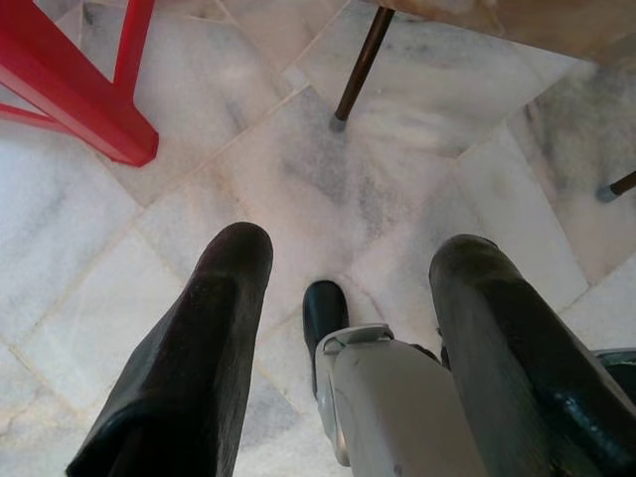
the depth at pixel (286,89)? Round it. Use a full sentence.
Pixel (286,89) appears at a camera distance of 26 inches.
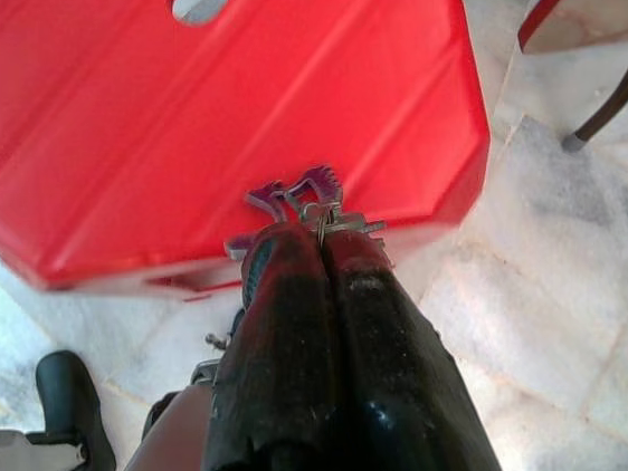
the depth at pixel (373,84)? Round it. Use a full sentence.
Pixel (373,84) appears at a camera distance of 9 inches.
